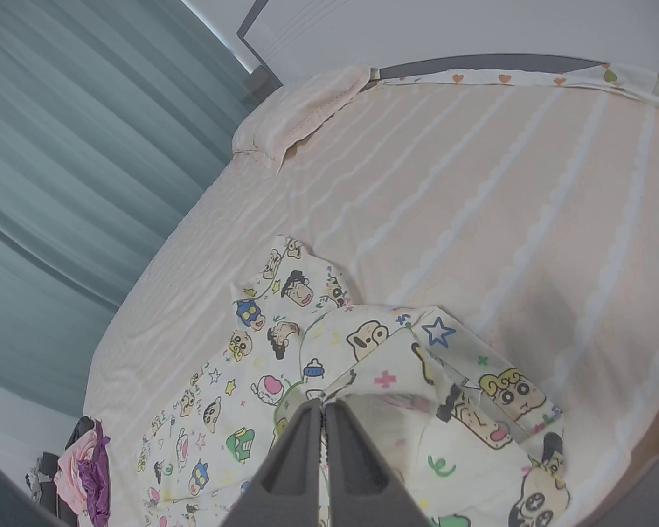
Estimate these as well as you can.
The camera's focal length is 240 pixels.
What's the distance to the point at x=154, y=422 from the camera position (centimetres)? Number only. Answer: 33.1
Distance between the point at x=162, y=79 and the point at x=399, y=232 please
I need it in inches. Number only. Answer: 63.1
